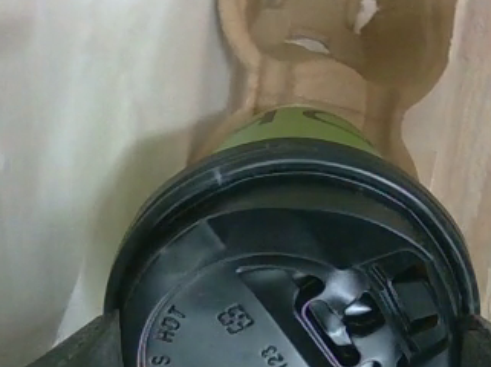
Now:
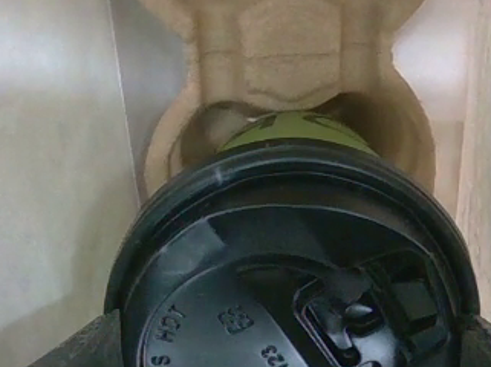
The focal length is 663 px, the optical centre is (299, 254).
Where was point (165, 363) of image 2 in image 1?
moved
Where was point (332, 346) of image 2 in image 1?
moved
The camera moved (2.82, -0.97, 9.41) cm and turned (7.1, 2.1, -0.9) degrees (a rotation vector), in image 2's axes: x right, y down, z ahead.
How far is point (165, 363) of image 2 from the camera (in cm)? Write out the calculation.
Same point in image 1: it moved, so can't triangulate
Depth ≈ 14.0 cm
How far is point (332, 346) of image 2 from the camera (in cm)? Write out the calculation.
Same point in image 1: it moved, so can't triangulate
Depth ≈ 13.8 cm
